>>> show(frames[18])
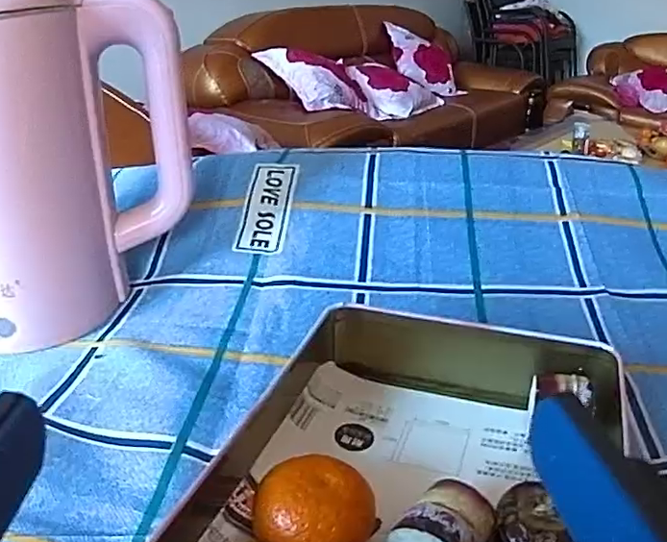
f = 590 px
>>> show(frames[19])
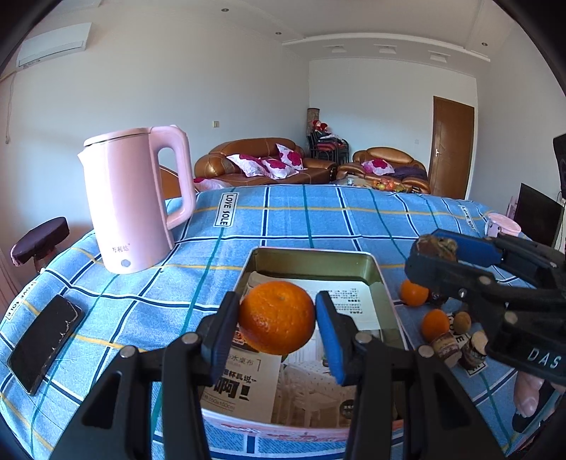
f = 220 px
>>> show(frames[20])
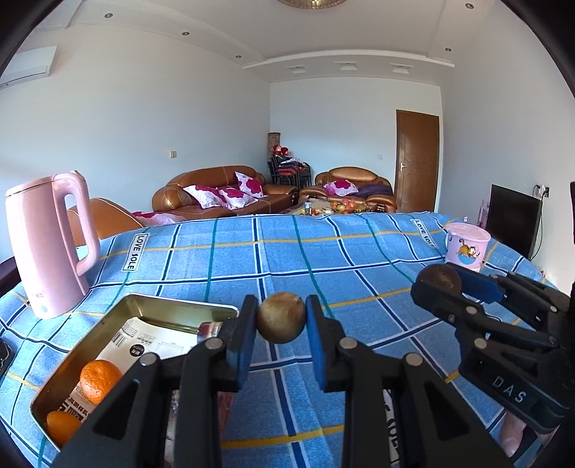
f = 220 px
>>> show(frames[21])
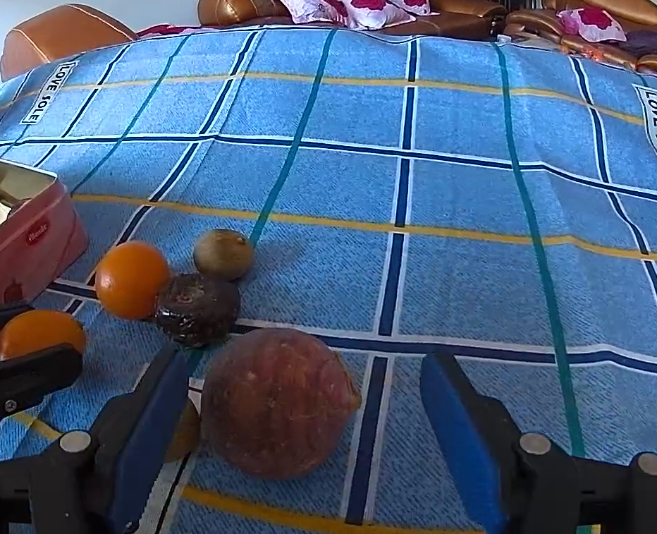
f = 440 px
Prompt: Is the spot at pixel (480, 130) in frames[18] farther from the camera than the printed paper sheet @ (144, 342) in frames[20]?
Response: yes

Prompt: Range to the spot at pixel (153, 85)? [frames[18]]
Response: 0.33 metres

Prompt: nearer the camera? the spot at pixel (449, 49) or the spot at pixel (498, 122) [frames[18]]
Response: the spot at pixel (498, 122)

